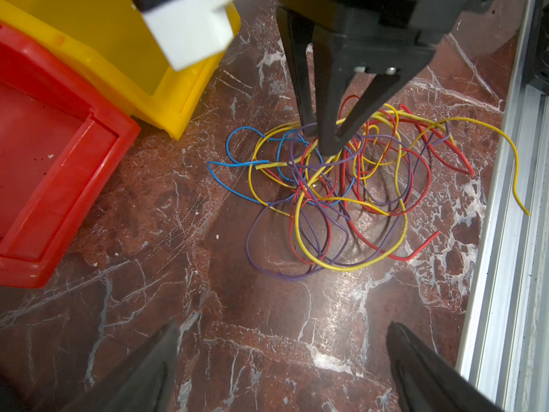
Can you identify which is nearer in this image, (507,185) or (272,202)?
(272,202)

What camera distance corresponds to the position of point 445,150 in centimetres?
24.6

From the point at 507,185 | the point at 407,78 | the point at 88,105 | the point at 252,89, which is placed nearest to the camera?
the point at 407,78

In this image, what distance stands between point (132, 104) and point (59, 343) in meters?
0.166

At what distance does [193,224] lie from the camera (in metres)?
0.197

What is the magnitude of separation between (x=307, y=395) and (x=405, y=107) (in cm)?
27.6

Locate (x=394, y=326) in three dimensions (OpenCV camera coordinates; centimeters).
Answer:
(4.7, 4.4, 8.9)

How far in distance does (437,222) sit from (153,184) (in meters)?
0.271

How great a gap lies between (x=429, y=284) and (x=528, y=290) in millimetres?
112

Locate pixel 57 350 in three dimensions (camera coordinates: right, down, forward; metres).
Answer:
(-0.153, 0.096, 0.168)

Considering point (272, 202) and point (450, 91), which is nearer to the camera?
point (272, 202)

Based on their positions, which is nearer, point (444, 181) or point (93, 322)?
point (93, 322)

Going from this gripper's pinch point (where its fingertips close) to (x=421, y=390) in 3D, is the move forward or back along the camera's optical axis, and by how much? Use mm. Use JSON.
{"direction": "back", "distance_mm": 24}

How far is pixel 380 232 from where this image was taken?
0.715ft

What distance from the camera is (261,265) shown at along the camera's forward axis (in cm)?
19.8

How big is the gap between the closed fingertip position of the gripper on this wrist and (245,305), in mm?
102

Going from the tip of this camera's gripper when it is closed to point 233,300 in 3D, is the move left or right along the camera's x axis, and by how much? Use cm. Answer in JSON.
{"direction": "left", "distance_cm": 3.6}

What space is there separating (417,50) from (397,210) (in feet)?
0.473

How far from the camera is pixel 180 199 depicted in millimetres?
199

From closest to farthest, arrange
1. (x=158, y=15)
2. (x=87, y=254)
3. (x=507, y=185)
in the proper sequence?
(x=158, y=15)
(x=87, y=254)
(x=507, y=185)

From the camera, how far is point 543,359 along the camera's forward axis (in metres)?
0.213

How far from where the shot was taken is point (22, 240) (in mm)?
142

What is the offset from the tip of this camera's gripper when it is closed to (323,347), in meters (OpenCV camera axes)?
(0.038, 0.061, 0.097)

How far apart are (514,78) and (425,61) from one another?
28.4 cm

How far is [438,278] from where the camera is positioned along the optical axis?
21.7cm

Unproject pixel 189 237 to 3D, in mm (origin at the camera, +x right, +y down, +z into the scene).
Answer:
(-70, 25, 194)

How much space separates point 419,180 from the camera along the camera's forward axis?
23.4 cm
